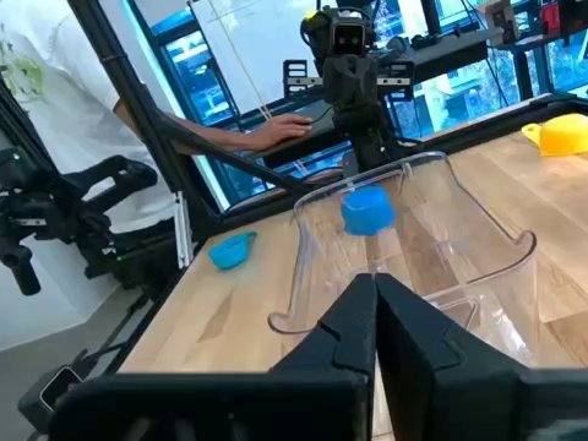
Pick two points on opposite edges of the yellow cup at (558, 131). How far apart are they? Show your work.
True size: about 5.4 cm
Edges: (555, 118), (563, 154)
Size in the image = sqrt((563 - 555)^2 + (154 - 118)^2) = 37 px
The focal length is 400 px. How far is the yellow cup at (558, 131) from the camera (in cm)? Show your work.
Distance = focal length * true size / size in the image = 400 * 5.4 / 37 = 58.4 cm
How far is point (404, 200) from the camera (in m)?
0.615
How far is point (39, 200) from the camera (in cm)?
76.3
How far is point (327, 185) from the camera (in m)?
0.776
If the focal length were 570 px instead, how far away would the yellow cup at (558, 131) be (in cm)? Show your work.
Distance = focal length * true size / size in the image = 570 * 5.4 / 37 = 83.2 cm
